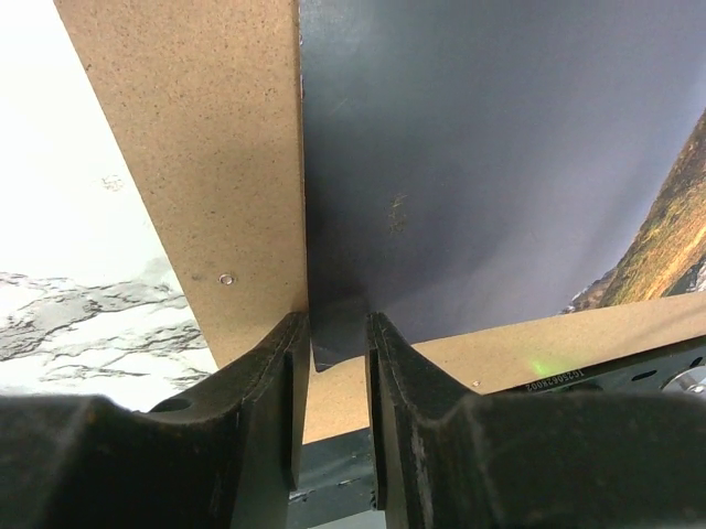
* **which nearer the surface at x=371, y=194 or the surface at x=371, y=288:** the surface at x=371, y=194
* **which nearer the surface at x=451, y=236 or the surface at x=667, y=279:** the surface at x=451, y=236
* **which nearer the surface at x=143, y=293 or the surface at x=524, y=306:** the surface at x=143, y=293
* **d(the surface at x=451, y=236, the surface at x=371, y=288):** 0.03 meters
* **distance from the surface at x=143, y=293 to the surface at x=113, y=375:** 0.04 meters
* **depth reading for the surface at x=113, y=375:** 0.16 meters
